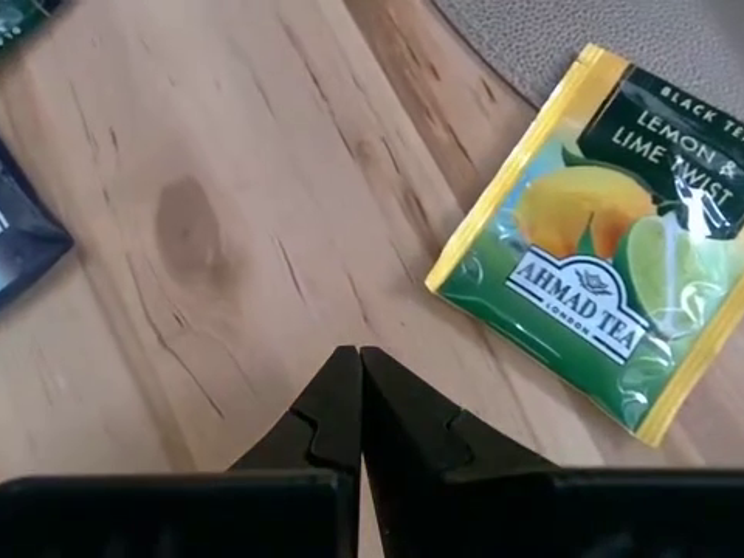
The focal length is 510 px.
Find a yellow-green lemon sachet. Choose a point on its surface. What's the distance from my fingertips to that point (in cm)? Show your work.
Where the fingertips would meet: at (365, 367), depth ≈ 10.9 cm
Yellow-green lemon sachet: at (616, 248), depth ≈ 11.7 cm
Ahead = object depth - fingertip depth = 11.7 - 10.9 = 0.8 cm
Right of the fingertips ≈ 5.9 cm
Down from the fingertips ≈ -2.6 cm
Distance = √(ahead² + right² + down²) = √(0.8² + 5.9² + (-2.6)²) = 6.5 cm
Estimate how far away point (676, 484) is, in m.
0.035
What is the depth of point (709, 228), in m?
0.116
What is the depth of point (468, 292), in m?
0.119
